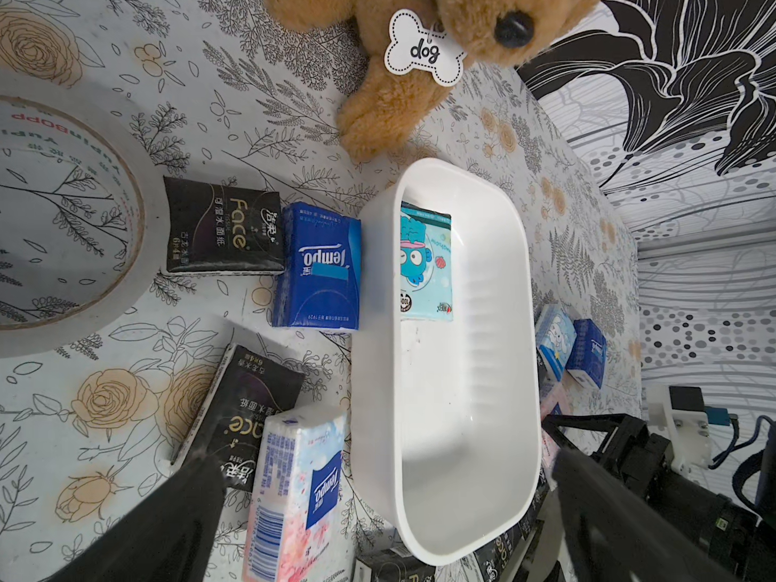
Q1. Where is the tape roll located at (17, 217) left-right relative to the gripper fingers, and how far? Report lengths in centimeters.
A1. left by 16.5 cm

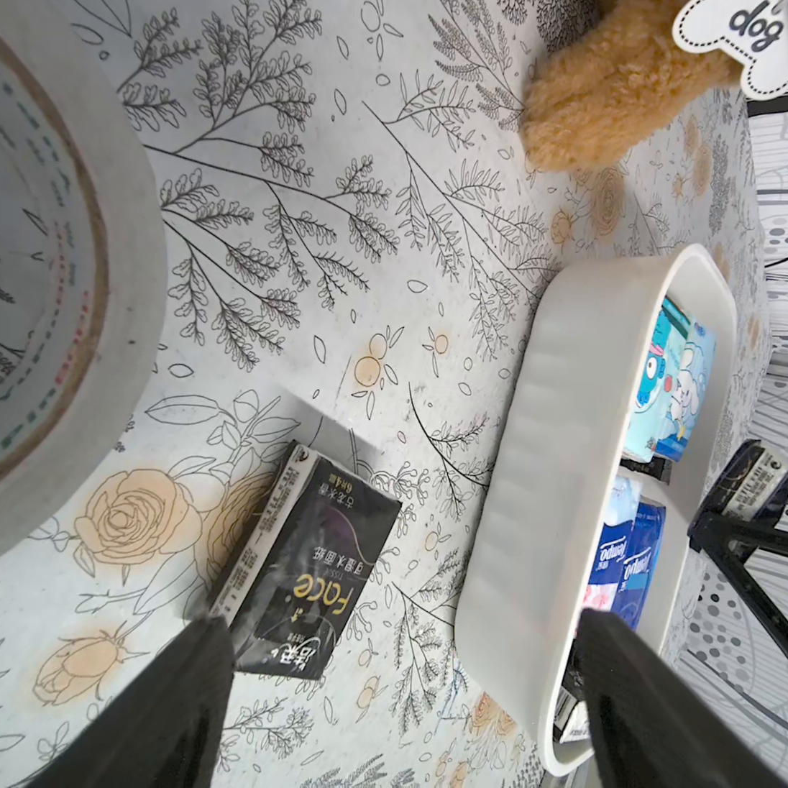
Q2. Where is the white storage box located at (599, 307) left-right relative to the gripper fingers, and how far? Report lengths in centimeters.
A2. right by 9.6 cm

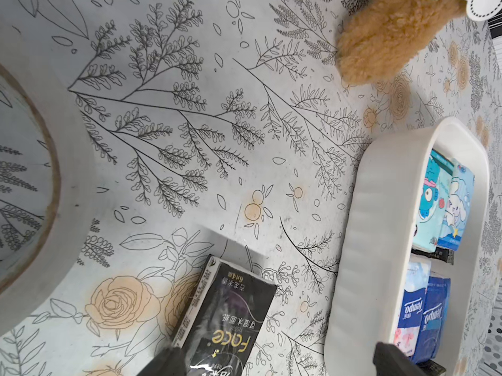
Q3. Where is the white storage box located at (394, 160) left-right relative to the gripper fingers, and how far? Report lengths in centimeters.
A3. right by 9.4 cm

